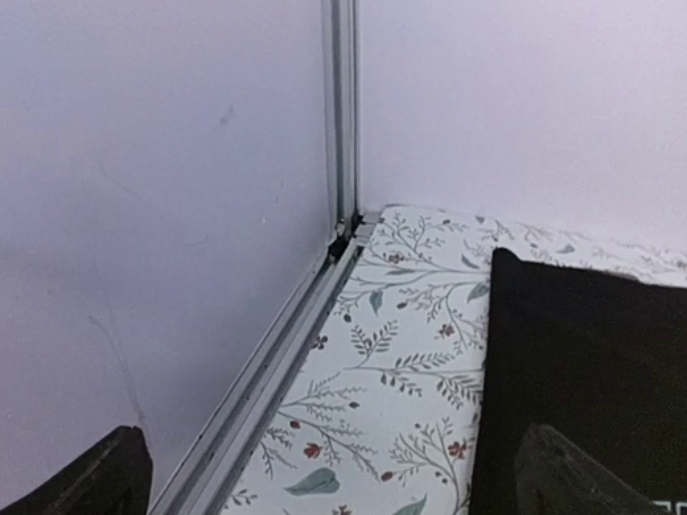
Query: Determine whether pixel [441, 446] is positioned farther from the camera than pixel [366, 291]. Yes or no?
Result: no
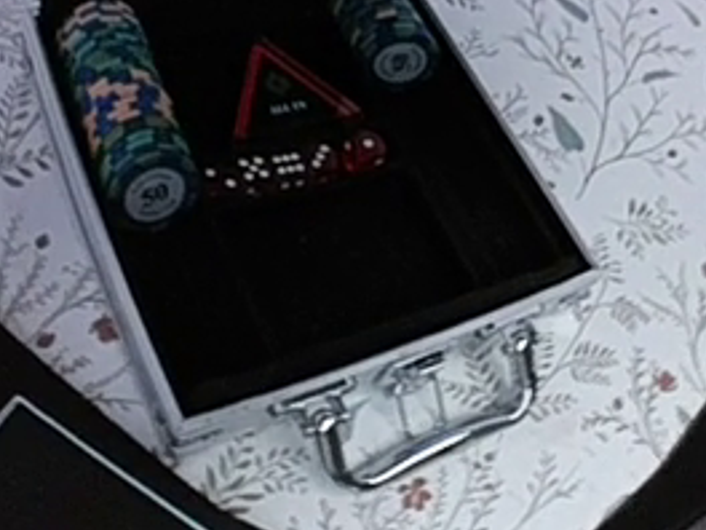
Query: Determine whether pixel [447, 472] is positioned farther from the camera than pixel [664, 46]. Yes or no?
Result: no
